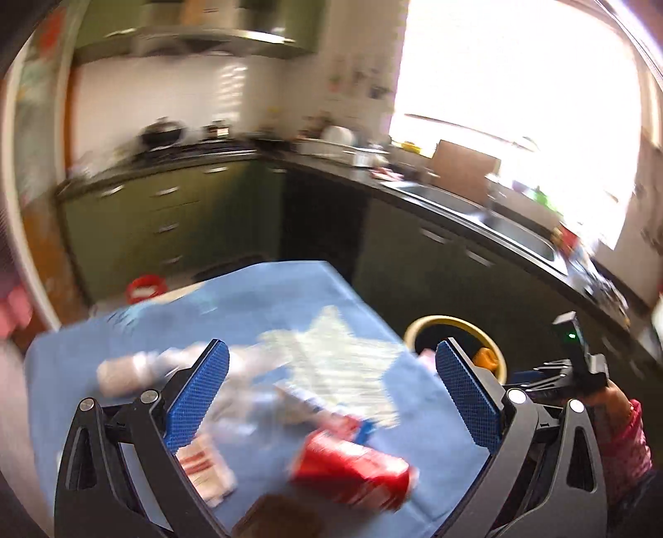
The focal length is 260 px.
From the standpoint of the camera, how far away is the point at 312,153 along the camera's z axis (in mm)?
1458

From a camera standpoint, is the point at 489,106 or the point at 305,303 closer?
the point at 305,303

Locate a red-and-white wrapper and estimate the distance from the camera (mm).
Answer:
(203, 468), 167 mm

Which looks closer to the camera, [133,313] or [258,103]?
[133,313]

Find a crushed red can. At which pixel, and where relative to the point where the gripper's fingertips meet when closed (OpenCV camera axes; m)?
(352, 468), offset (0.020, 0.130, 0.039)

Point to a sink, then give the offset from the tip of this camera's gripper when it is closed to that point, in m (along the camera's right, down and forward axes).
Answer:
(497, 219), offset (0.747, -0.271, 0.804)

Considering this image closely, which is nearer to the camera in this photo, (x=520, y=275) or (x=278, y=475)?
(x=278, y=475)

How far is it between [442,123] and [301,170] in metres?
0.840

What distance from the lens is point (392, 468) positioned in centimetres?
17.1

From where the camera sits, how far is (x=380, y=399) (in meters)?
0.302

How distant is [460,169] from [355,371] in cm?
120.9

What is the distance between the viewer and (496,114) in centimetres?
90.0

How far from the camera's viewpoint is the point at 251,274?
460mm

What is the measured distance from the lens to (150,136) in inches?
40.74

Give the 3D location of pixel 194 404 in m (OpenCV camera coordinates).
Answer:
(-0.048, 0.047, 0.073)

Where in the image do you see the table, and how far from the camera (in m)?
[290,290], 0.449 m

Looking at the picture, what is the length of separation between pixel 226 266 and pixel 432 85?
1.758 m

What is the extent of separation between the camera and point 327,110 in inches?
62.50

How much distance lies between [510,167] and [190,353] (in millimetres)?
1423

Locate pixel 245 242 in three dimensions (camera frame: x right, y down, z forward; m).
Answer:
(-0.580, -0.213, 1.701)

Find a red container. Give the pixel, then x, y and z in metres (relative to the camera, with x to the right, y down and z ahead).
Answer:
[145,286], at (-1.013, 0.071, 1.146)

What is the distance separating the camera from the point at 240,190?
4.847 ft
